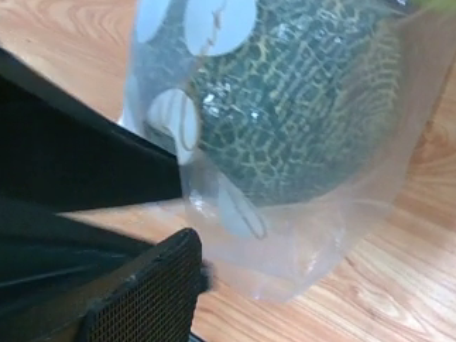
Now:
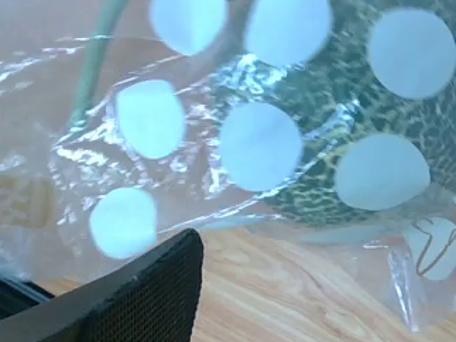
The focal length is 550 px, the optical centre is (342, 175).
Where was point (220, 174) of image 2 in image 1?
moved
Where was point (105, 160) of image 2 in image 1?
moved
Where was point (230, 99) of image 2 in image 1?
moved
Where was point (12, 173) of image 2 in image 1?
moved
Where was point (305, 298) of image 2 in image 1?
[337, 277]
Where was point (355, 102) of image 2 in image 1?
moved
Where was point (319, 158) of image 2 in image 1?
moved
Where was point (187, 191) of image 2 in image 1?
moved
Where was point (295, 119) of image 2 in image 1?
moved
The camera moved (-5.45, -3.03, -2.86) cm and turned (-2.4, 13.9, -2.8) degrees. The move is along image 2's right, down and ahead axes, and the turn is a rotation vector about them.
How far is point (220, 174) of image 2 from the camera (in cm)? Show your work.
Match in image 1: it moved, so can't triangulate
Depth by eye ≈ 17.8 cm
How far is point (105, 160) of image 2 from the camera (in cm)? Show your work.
Match in image 1: it moved, so can't triangulate
Depth by eye ≈ 18.1 cm
